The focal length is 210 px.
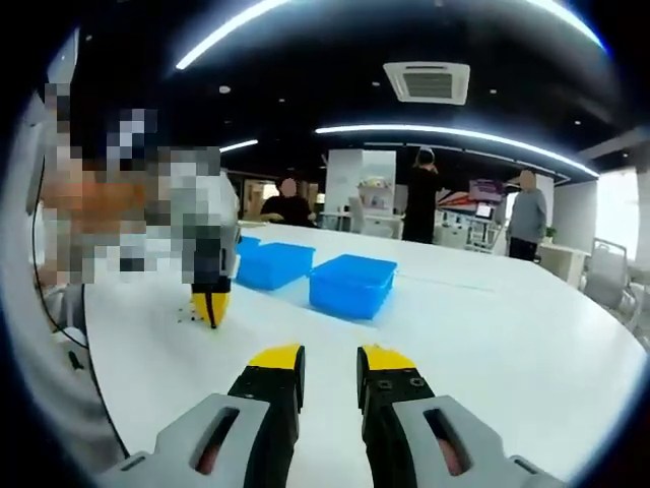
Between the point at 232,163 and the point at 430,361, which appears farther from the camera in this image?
the point at 232,163

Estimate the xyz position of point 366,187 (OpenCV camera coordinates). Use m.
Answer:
(0.705, -1.157, 4.117)

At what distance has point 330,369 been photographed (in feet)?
0.647

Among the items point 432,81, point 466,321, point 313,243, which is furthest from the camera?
point 432,81

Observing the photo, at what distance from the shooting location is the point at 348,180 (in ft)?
16.449

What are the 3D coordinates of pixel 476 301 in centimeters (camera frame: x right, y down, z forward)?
(30.5, 11.6, 36.1)

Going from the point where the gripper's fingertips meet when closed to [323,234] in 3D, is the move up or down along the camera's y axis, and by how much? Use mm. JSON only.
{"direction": "up", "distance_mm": 114}

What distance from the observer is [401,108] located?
8.919ft

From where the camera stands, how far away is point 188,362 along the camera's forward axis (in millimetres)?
166

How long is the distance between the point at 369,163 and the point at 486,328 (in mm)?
4310

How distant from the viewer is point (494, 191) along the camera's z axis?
233.5cm

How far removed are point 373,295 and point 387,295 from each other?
10.4 cm

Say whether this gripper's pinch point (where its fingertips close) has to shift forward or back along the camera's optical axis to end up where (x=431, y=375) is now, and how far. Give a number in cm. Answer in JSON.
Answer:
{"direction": "forward", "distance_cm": 5.3}

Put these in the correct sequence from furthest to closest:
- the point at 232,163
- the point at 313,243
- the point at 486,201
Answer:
the point at 232,163
the point at 486,201
the point at 313,243

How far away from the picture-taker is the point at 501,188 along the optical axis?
2.241 metres

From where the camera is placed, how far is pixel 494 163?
3.723 meters

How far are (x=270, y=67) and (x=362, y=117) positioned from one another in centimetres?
190.8

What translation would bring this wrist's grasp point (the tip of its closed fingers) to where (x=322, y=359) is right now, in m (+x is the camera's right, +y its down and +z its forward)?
(-0.020, 0.070, 0.085)

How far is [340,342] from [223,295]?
6.16 inches

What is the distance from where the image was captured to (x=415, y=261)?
664 millimetres

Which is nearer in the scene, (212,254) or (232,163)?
(212,254)

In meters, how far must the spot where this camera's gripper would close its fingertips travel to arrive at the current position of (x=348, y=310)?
0.188

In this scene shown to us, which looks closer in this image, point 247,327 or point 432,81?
point 247,327

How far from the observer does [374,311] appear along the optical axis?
1.005 feet

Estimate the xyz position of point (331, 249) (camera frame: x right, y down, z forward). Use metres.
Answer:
(0.003, 0.013, 0.761)

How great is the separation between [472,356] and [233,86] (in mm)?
3612

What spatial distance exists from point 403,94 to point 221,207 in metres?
2.901
